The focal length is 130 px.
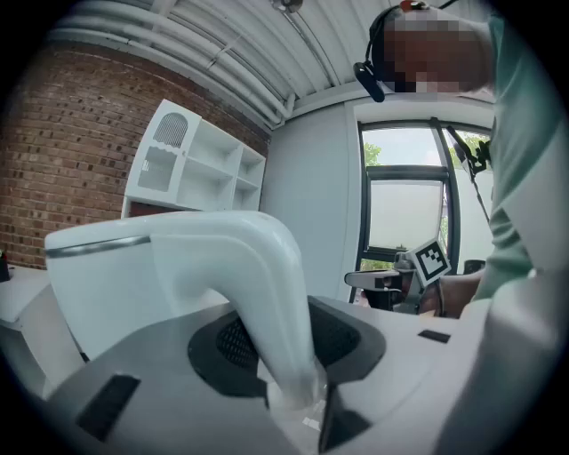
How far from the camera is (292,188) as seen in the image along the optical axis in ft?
4.77

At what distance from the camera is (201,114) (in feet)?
3.23

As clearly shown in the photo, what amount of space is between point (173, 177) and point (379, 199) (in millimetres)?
1788

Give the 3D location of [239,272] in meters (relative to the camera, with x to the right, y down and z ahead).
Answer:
(-0.024, 0.024, 0.067)

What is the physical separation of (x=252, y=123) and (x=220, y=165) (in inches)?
35.82

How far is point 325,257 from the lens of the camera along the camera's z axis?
1.16 metres

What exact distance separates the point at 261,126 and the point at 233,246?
2190 mm

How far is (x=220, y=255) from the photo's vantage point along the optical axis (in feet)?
0.22

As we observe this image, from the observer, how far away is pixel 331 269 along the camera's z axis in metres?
1.12

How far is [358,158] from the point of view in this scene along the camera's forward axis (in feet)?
3.58

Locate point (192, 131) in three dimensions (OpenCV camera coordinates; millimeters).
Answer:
(-635, -670, 701)

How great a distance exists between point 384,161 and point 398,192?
37.8 cm

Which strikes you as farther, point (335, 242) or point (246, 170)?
point (246, 170)

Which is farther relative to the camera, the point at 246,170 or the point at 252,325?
the point at 246,170

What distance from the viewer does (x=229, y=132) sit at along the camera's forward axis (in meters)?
1.29

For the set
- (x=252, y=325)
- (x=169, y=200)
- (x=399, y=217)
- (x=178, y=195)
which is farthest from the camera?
(x=399, y=217)

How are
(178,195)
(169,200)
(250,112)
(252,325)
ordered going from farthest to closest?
1. (250,112)
2. (178,195)
3. (169,200)
4. (252,325)

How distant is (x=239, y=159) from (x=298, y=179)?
65.6cm

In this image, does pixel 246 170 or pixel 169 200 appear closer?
pixel 169 200

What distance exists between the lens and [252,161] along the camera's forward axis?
1.35m

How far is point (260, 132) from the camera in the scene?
5.444ft

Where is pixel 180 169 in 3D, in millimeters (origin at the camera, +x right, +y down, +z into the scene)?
(-660, -371, 685)

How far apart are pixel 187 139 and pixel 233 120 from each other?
0.92 m
